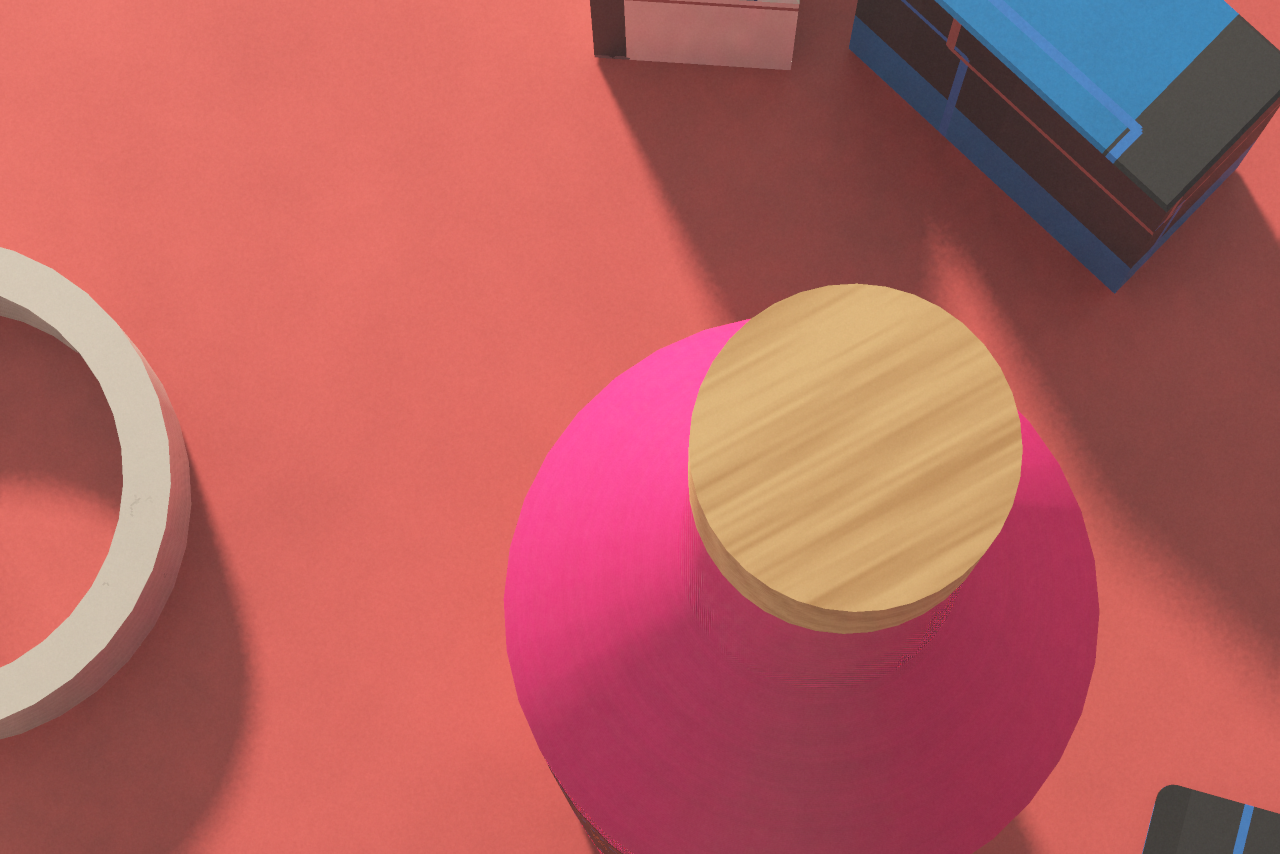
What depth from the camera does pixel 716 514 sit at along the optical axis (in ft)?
0.88

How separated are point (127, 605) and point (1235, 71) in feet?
0.72

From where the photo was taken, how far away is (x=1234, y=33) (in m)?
0.52

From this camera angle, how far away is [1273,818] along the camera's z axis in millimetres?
561

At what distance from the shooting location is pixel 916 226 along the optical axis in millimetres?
583

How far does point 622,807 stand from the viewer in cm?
37.1

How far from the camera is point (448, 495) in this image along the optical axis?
0.57 m

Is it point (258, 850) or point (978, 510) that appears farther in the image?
point (258, 850)

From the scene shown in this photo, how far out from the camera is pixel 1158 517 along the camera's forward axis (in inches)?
22.54

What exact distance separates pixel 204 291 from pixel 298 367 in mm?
24

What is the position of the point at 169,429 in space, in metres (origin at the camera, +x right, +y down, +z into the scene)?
(-0.088, 0.000, 0.559)

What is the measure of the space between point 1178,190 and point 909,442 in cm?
26.1

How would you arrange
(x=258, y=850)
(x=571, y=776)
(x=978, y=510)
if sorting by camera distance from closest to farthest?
(x=978, y=510)
(x=571, y=776)
(x=258, y=850)

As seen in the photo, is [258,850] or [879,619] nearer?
[879,619]

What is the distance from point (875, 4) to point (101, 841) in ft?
0.70

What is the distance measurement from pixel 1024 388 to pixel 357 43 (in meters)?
0.15

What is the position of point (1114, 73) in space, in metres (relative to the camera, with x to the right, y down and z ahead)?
(0.083, -0.062, 0.523)

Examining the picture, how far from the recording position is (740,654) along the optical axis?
32.3 centimetres

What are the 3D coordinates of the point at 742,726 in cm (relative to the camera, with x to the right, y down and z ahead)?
(1.2, 3.4, 34.0)

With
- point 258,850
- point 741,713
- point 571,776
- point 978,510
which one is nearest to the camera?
point 978,510

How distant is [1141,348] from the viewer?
1.898ft

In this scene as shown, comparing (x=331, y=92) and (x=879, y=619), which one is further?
(x=331, y=92)

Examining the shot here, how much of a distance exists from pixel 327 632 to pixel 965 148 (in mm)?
154
